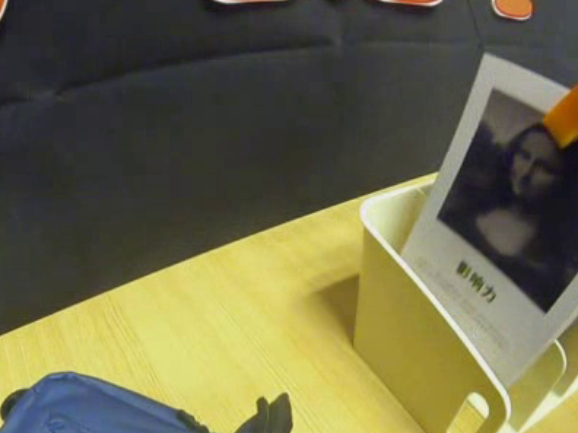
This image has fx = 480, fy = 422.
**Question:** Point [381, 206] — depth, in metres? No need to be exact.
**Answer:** 0.45

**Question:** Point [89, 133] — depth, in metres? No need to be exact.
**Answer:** 0.46

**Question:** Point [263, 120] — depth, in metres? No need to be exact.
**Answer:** 0.57

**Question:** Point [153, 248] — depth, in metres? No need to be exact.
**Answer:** 0.61

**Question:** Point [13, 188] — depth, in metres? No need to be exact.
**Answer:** 0.44

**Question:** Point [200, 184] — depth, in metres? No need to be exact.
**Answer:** 0.58

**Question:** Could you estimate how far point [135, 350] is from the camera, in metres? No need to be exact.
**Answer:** 0.52

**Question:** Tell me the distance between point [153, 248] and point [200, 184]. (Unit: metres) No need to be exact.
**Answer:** 0.12

